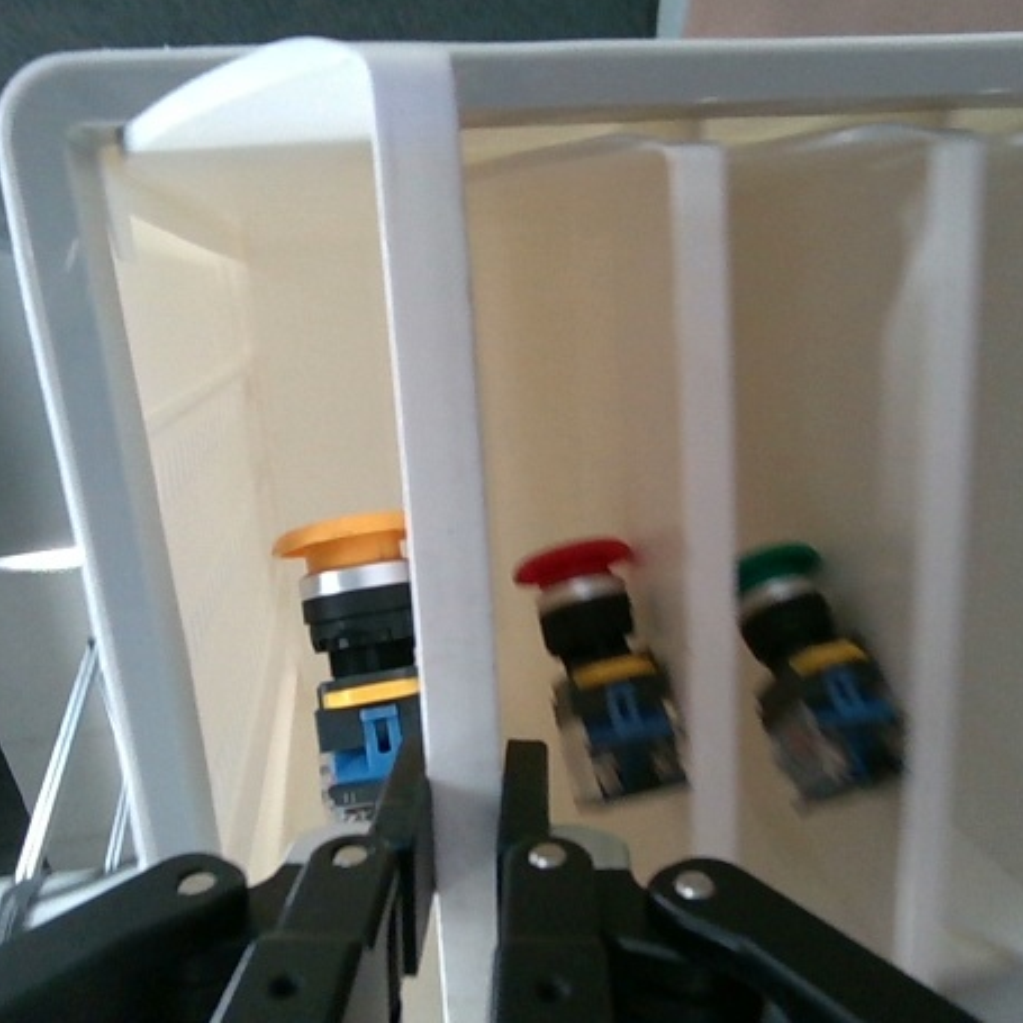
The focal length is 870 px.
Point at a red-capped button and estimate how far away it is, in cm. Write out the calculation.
Position in the image: (592, 556)
Edge pixels: (513, 576), (630, 546)
Apparent span = √((630 - 513)² + (576 - 546)²) = 121 px
Real span ≈ 3.8 cm
Depth = focal length · real span / apparent span = 870 · 3.8 / 121 = 27.3 cm
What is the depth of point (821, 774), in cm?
25.3
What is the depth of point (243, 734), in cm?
27.5
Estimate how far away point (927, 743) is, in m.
0.243
